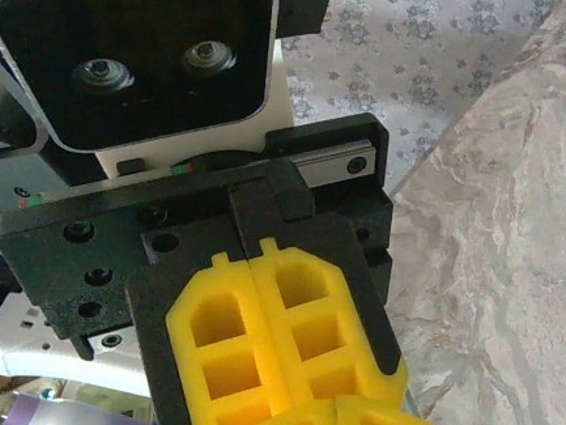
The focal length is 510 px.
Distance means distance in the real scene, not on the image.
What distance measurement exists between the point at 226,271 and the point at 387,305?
47.6 cm

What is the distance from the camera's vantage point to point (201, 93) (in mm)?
102

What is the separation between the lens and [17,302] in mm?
424

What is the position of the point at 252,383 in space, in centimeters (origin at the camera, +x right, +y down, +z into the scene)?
(-0.6, 3.6, 10.7)

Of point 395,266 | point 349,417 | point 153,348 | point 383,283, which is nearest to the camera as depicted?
point 349,417

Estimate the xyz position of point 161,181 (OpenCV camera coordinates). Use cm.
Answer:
(-2.9, -0.8, 12.7)

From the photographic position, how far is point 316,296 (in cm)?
11.4

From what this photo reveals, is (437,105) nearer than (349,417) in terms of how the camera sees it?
No

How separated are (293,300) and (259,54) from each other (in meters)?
0.053

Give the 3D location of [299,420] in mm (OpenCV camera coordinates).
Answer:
(3, 33, 81)

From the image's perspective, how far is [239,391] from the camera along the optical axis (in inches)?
4.22

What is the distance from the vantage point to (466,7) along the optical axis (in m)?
0.634

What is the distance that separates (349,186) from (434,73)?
1.883 feet

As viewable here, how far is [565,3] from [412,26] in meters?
0.178

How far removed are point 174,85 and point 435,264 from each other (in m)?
0.473

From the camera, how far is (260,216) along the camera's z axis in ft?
0.391

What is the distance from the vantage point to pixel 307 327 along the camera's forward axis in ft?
0.348

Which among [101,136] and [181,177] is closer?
[101,136]

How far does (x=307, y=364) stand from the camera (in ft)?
0.334

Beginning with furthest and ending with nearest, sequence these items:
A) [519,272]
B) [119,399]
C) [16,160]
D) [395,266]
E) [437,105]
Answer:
[119,399]
[437,105]
[395,266]
[519,272]
[16,160]

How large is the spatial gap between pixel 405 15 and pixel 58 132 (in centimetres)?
61.2

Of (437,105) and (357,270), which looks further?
(437,105)

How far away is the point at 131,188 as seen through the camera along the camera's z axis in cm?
12.6
